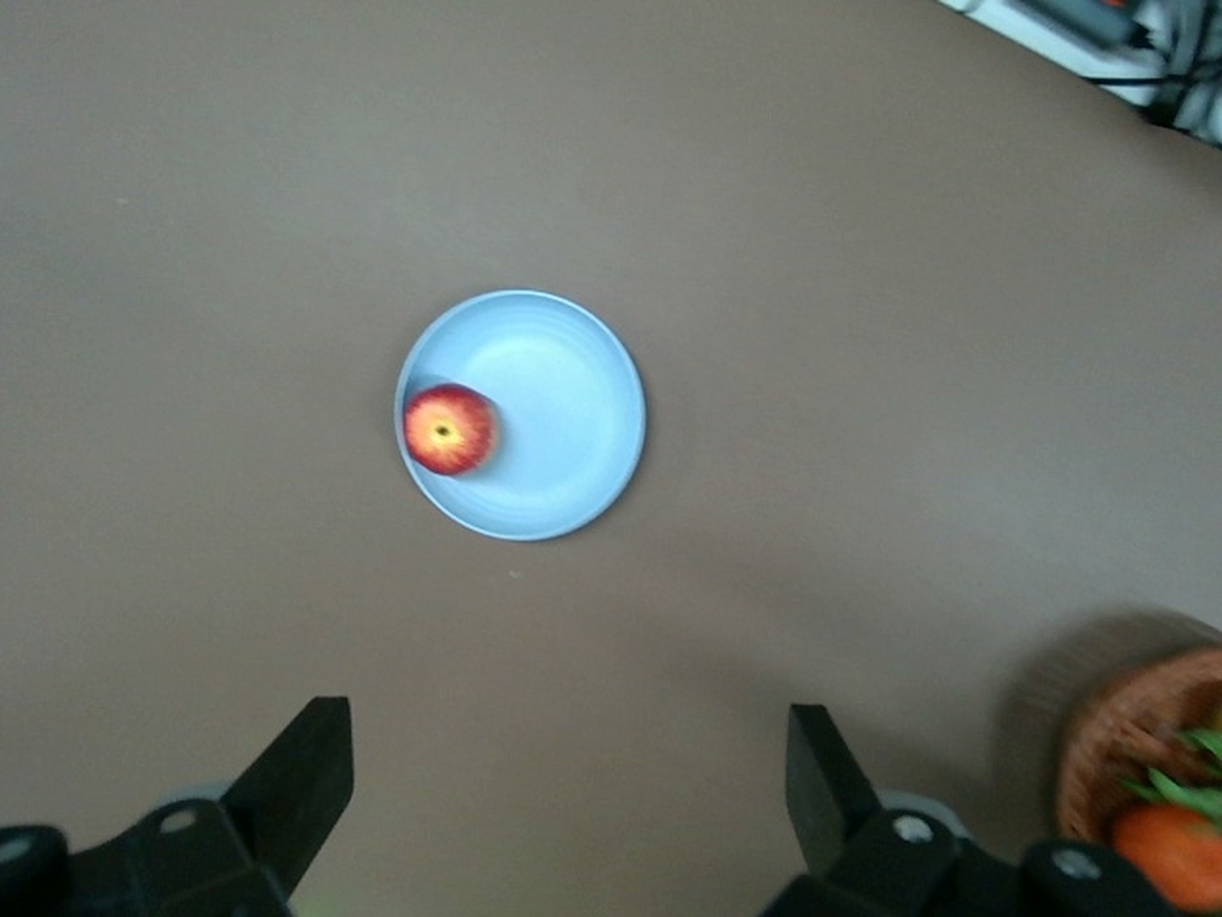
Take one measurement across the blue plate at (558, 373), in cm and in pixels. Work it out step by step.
Physical span ≈ 20.0 cm
Endpoints: (519, 291), (519, 539)
Span in pixels = 539 - 291 = 248 px
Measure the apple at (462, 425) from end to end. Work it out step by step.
Physical span ≈ 6.9 cm
Endpoints: (405, 440), (494, 417)
Span in pixels = sqrt((494 - 405)^2 + (440 - 417)^2) = 92 px
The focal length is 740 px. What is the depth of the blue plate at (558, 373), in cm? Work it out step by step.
Distance from the camera = focal length * physical span / span in pixels = 740 * 20.0 / 248 = 59.7 cm
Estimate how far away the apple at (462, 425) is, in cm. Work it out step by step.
Distance from the camera = focal length * physical span / span in pixels = 740 * 6.9 / 92 = 55.5 cm
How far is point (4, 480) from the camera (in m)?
0.641
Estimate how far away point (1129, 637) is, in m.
0.608
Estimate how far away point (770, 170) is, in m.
0.587
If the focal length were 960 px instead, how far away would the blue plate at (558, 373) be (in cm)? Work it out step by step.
Distance from the camera = focal length * physical span / span in pixels = 960 * 20.0 / 248 = 77.4 cm
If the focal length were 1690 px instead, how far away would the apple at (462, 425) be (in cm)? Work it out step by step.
Distance from the camera = focal length * physical span / span in pixels = 1690 * 6.9 / 92 = 126.8 cm
